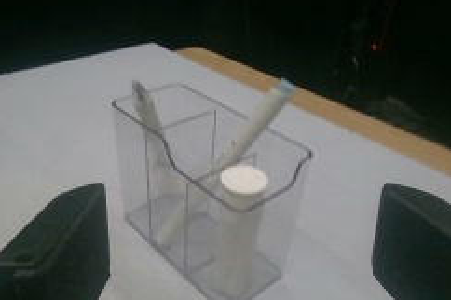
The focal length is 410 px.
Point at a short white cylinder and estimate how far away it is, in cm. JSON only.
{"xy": [245, 179], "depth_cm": 22.6}
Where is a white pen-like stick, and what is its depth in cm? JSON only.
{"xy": [274, 101], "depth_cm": 23.7}
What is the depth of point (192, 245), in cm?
25.7
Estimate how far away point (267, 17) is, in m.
1.798
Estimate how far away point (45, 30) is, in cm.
69.8
